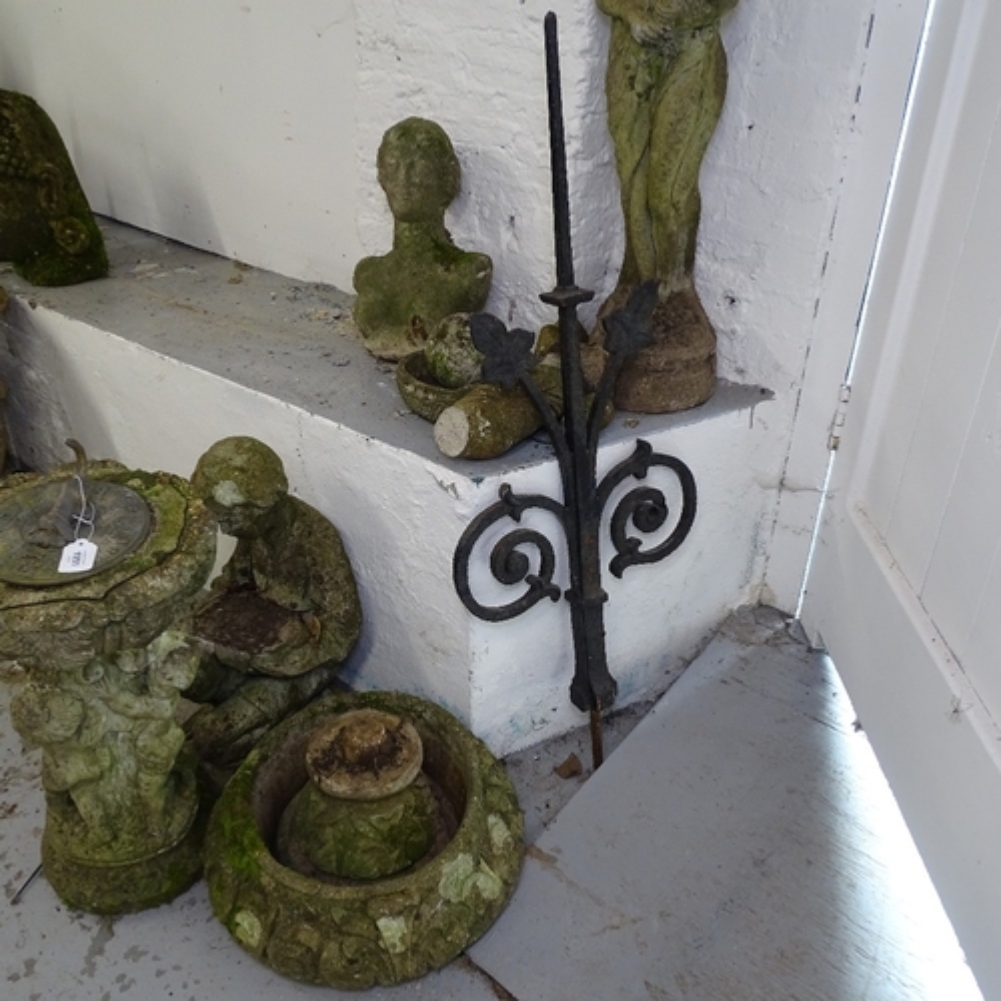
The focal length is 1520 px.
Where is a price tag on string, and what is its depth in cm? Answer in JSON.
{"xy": [79, 545], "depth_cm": 184.1}
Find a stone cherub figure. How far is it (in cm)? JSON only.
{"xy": [265, 601], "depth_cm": 228.7}
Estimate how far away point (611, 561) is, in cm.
223.4
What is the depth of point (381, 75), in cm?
238.4
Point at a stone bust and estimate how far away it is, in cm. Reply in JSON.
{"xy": [417, 247], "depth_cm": 232.4}
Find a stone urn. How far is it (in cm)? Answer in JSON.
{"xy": [361, 857], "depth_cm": 202.0}
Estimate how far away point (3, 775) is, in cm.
229.9
